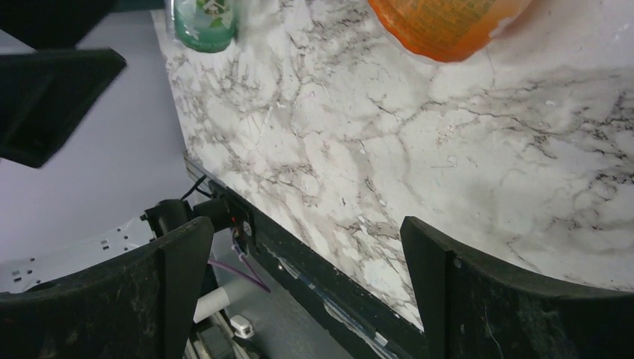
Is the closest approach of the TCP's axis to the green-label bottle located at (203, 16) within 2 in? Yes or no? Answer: no
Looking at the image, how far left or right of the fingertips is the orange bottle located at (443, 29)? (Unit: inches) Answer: Should be 2.2 in to the right.
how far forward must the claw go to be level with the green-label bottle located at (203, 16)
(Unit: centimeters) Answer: 25.9 cm ahead.
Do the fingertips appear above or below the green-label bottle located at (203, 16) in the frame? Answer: In the frame, the fingertips are below the green-label bottle located at (203, 16).
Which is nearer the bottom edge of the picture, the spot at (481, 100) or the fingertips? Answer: The fingertips are closer to the bottom edge than the spot at (481, 100).
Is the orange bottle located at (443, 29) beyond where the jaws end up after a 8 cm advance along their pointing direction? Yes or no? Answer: no
